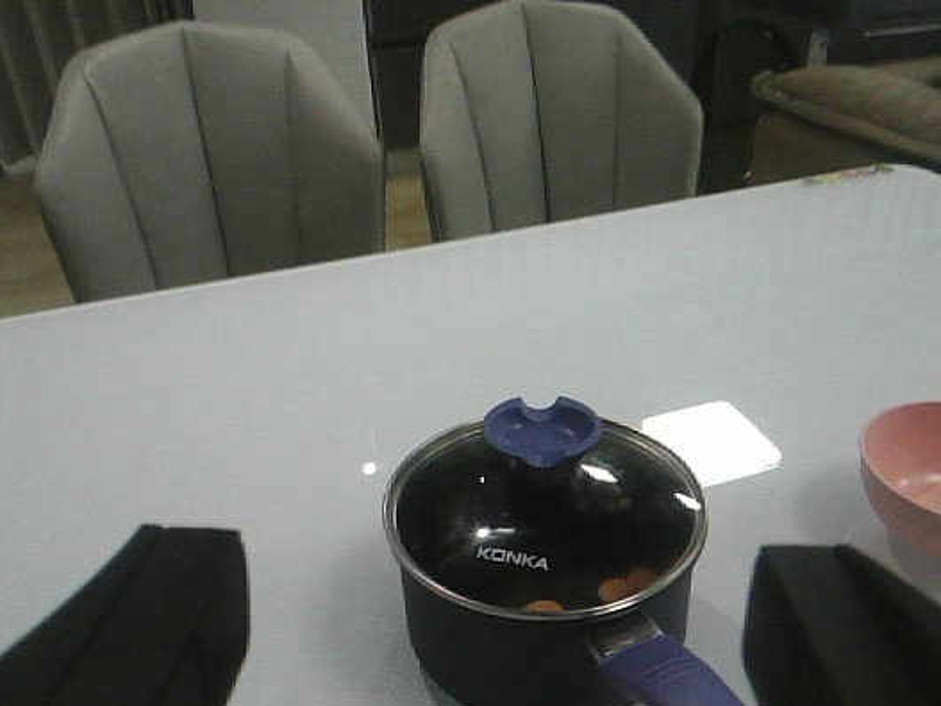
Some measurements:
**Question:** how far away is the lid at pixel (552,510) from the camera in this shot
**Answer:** That's 435 millimeters.

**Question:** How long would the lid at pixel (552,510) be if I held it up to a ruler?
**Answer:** It comes to about 164 millimeters.

